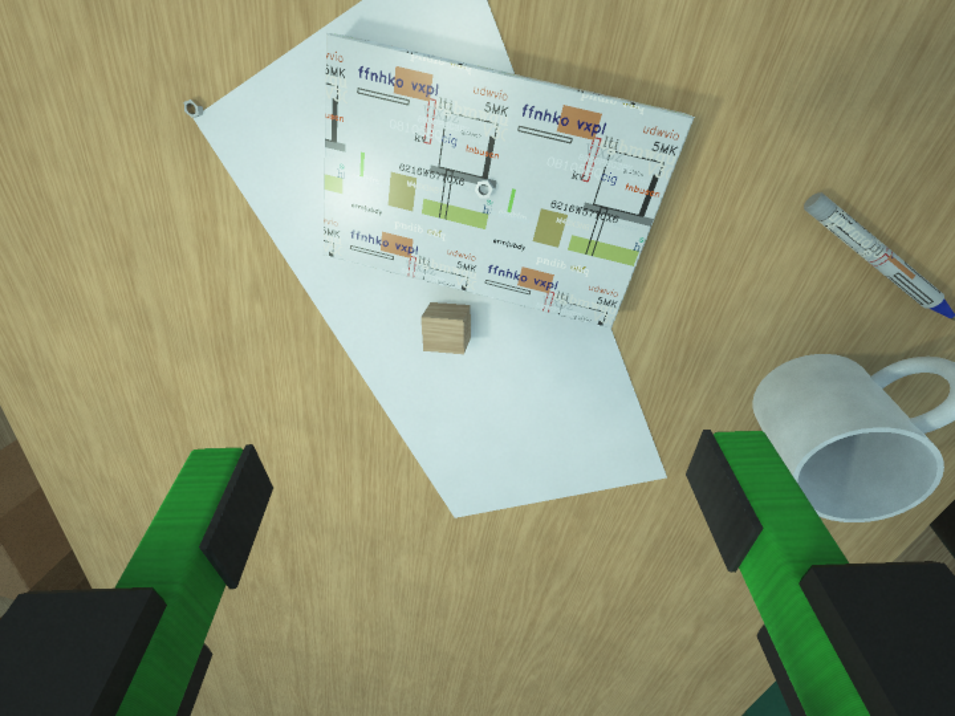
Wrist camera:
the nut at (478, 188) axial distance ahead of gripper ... 21 centimeters
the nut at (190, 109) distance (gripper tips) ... 34 centimeters
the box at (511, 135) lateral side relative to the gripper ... right
